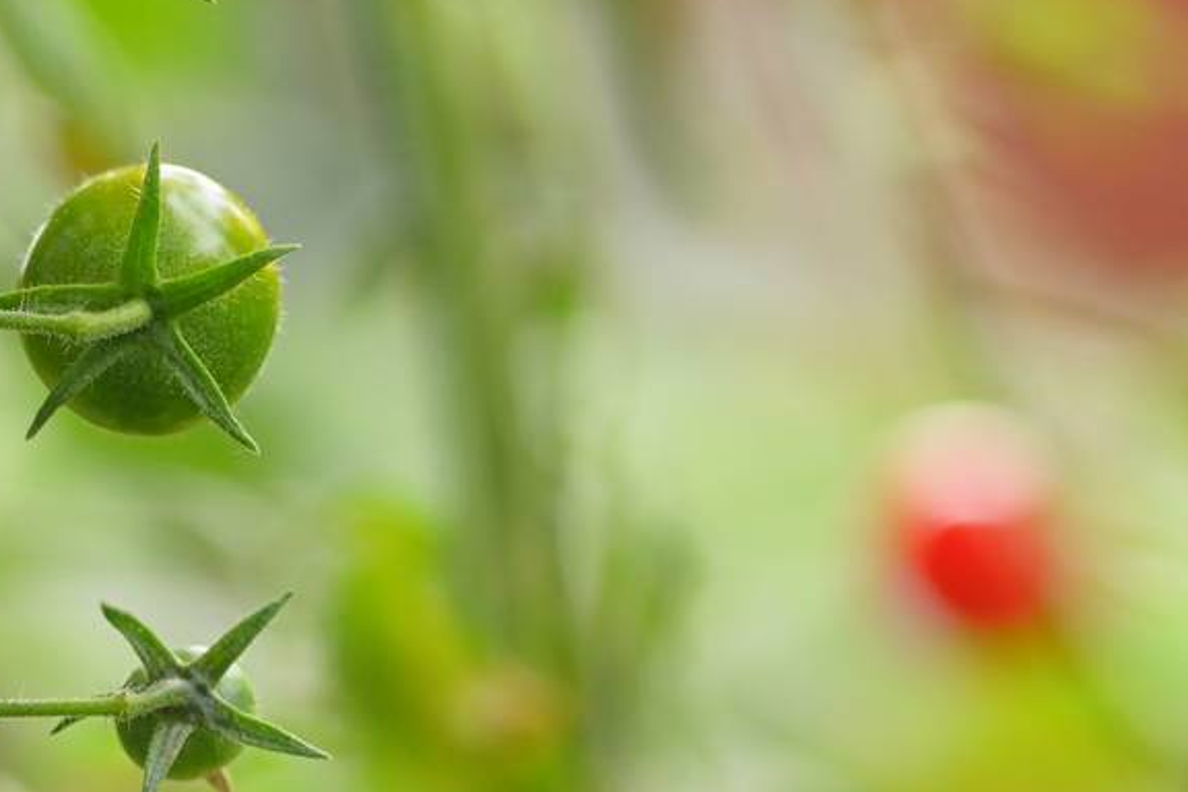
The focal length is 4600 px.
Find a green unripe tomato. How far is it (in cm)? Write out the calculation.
Pixel: (176, 252)
Opposite edges: (124, 170), (184, 432)
Apparent size = sqrt((184 - 124)**2 + (432 - 170)**2) = 269 px
Physical size ~ 2.2 cm
Depth = focal length * physical size / apparent size = 4600 * 2.2 / 269 = 37.6 cm
